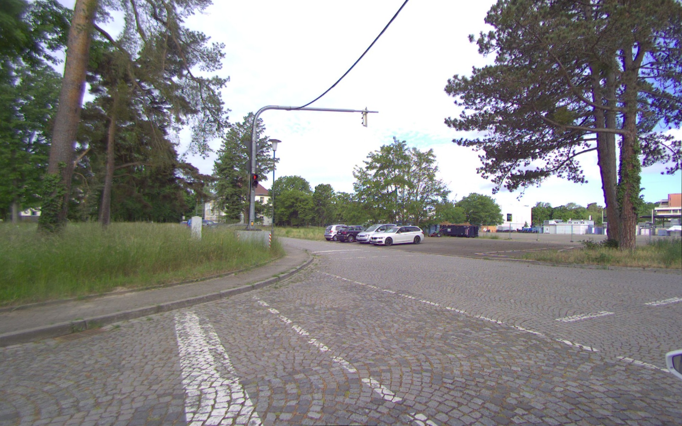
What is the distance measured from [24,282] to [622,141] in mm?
22681

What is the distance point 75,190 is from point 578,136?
72.8 metres

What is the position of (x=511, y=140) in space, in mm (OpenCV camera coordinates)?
(9250, -3966, 19267)

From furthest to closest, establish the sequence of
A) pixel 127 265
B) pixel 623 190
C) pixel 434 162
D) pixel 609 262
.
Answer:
pixel 434 162
pixel 623 190
pixel 609 262
pixel 127 265

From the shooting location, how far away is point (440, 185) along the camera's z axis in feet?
135

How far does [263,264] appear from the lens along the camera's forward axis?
39.8 feet

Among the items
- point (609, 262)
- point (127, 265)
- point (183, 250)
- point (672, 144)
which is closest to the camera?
point (127, 265)

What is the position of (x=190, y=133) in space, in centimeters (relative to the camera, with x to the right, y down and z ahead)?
(-495, -256, 1131)

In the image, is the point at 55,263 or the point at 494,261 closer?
the point at 55,263

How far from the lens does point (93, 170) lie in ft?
210

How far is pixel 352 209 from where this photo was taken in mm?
35752

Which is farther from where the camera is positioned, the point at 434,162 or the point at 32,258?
the point at 434,162

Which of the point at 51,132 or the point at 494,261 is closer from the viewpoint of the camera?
the point at 51,132

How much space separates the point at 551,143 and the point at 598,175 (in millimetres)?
5546

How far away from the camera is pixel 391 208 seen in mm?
39309

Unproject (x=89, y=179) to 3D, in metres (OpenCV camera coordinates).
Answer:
(-46.73, -6.30, 64.27)

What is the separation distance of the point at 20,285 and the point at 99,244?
2436 mm

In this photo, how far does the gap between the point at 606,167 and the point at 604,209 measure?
91.8 inches

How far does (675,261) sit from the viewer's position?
13.4 metres

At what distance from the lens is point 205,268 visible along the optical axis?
9.38 m

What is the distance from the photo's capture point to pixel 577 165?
23.7m

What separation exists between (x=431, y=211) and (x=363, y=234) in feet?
37.8

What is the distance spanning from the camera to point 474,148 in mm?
18987
